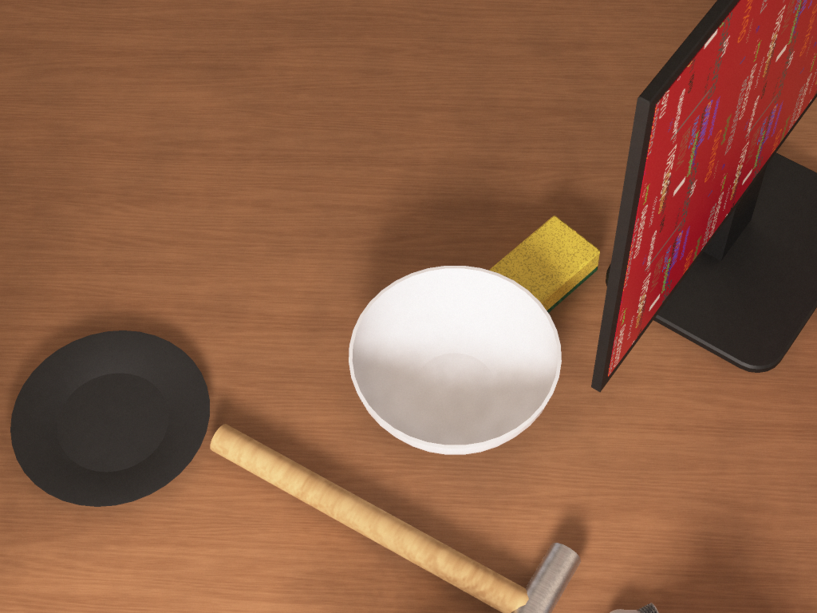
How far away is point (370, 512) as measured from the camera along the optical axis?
1.164 m

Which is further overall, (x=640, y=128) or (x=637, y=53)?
(x=637, y=53)

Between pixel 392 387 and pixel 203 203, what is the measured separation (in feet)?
0.888

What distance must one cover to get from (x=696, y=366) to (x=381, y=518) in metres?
0.306

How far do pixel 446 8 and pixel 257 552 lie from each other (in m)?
0.609

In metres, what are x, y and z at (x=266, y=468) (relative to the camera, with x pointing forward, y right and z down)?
(1.189, -0.115, 0.131)

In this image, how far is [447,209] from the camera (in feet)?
4.437

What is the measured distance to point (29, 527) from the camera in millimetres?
1192

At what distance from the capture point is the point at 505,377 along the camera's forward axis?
49.15 inches

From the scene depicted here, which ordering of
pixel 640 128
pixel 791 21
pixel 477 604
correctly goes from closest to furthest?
pixel 640 128 → pixel 791 21 → pixel 477 604

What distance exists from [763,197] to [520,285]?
0.266 meters

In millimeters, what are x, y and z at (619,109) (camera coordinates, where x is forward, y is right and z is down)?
(1411, 203, -189)

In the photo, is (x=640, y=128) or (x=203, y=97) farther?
(x=203, y=97)

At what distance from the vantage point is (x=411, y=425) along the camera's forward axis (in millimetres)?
1220

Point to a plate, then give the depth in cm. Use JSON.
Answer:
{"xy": [110, 418], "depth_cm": 123.9}

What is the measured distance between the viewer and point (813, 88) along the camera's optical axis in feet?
3.961

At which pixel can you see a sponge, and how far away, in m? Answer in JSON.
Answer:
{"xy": [550, 262], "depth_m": 1.280}

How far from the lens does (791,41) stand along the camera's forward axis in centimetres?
104.4

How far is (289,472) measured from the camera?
46.62 inches
